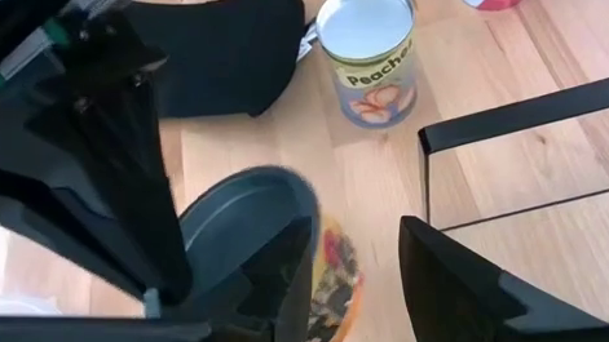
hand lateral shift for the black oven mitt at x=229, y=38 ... Left 95 millimetres.
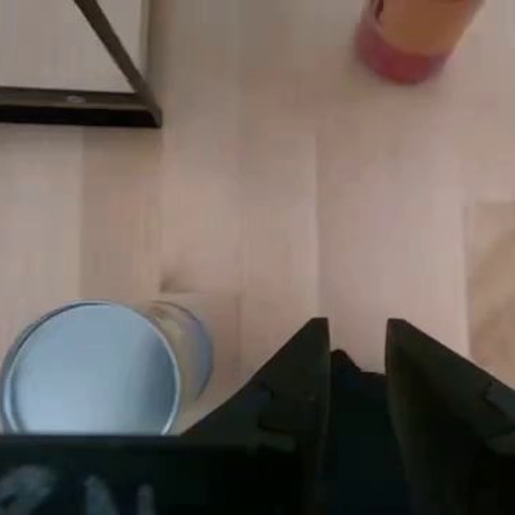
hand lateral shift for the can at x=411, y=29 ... Right 41 millimetres.
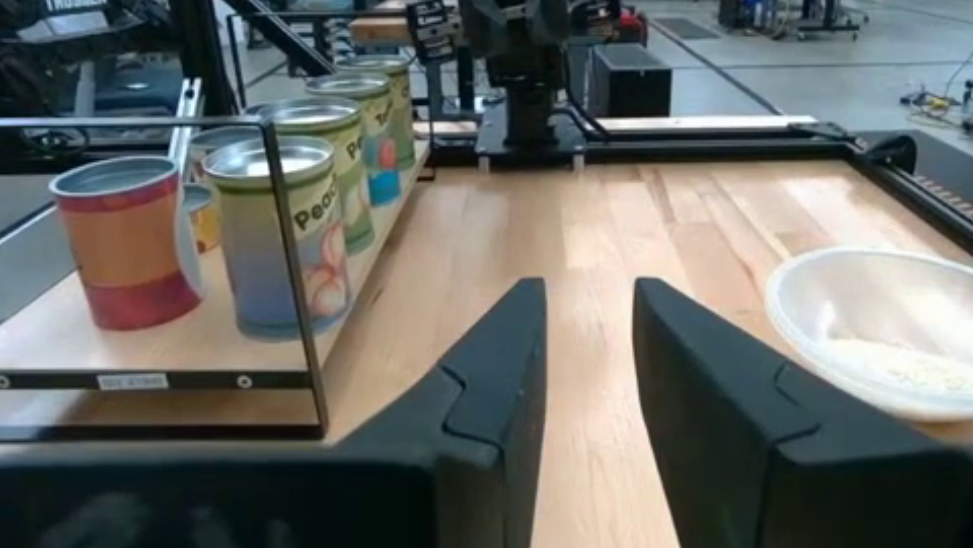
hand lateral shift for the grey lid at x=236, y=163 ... Left 171 millimetres.
